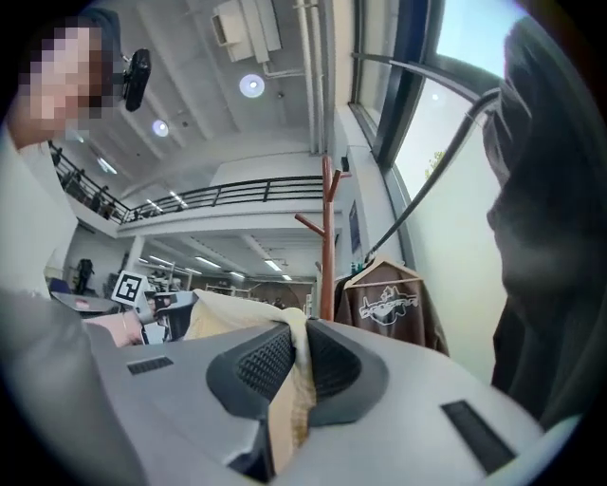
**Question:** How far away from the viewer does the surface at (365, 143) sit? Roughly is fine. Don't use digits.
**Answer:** one hundred forty-two centimetres

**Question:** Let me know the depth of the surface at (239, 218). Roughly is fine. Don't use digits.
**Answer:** two hundred forty-four centimetres

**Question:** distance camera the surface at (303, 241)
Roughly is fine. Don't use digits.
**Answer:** three hundred forty-eight centimetres

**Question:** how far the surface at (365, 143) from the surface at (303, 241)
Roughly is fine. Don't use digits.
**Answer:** two hundred forty-four centimetres

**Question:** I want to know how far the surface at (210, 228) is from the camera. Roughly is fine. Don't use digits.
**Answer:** two hundred forty-four centimetres

